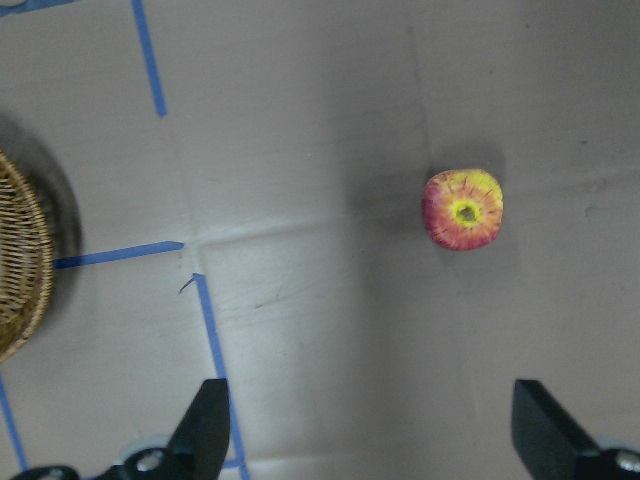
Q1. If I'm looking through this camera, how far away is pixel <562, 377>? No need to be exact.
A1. 46 centimetres.

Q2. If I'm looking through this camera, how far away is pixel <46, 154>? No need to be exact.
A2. 47 centimetres.

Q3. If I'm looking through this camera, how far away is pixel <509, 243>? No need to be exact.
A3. 45 centimetres.

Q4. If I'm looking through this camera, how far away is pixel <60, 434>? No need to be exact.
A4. 51 centimetres.

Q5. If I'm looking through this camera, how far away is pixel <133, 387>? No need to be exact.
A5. 50 centimetres.

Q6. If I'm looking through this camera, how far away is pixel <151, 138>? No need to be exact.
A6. 46 centimetres.

